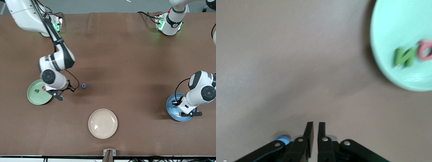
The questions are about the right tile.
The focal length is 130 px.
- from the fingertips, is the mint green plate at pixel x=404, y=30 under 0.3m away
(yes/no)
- yes
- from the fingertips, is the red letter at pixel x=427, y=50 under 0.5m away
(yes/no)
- yes
